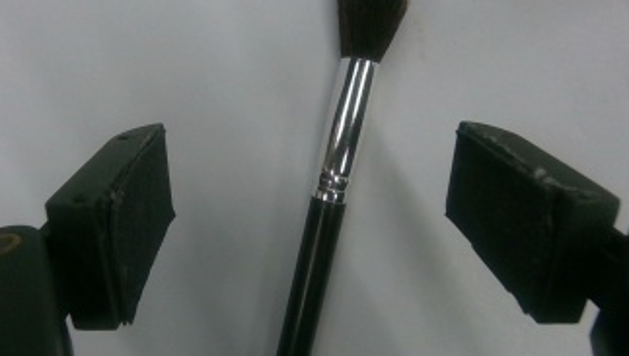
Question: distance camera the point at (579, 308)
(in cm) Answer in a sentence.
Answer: The range from the camera to the point at (579, 308) is 8.0 cm.

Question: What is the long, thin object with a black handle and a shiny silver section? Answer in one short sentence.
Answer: It is a brush, likely a makeup brush.

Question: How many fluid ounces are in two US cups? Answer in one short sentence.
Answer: There are 16 US fluid ounces in two US cups.

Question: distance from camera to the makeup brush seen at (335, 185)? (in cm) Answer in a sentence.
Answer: The camera is separated from the makeup brush seen at (335, 185) by 13.6 cm.

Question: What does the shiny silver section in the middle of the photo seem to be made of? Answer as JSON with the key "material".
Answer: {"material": "metal"}

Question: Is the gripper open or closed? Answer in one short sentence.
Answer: The gripper is open.

